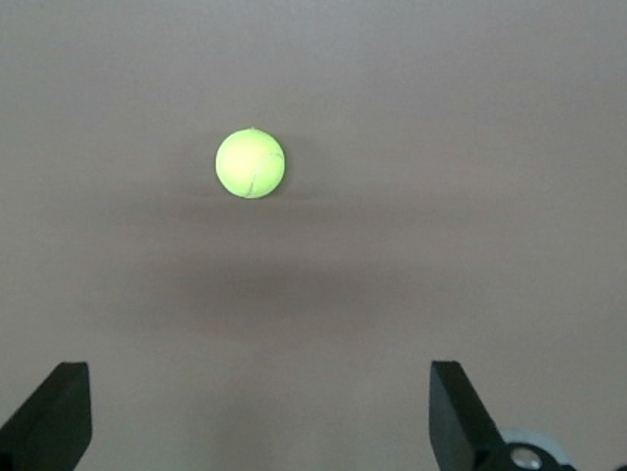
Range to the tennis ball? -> 530 mm
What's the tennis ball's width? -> 65 mm
